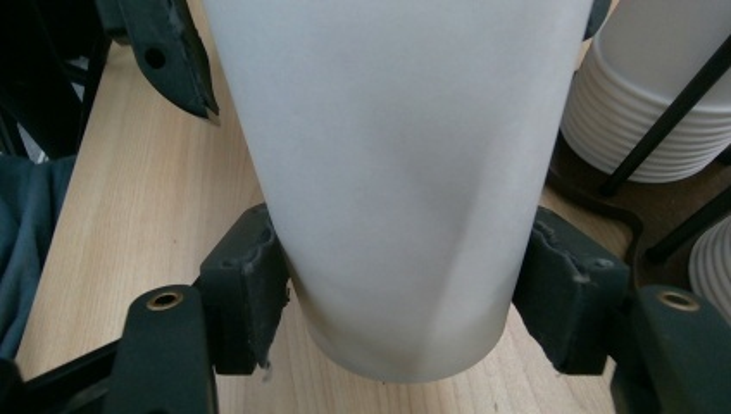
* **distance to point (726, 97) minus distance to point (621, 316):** 7.8 cm.
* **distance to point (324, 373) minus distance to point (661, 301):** 10.5 cm.
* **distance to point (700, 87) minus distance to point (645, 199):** -5.6 cm.
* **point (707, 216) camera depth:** 13.8 cm.
